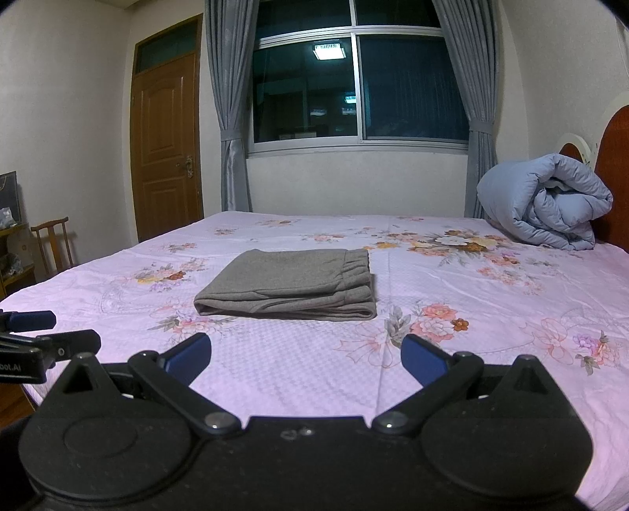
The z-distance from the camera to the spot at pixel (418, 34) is 145.3cm.
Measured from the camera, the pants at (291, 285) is 48.2cm away.
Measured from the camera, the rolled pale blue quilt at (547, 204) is 75.2cm away.
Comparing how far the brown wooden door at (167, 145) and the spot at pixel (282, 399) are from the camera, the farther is the brown wooden door at (167, 145).
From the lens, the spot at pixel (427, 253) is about 75.3cm away.
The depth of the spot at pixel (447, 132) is 167.7cm.
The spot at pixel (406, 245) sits 85.8cm from the camera.
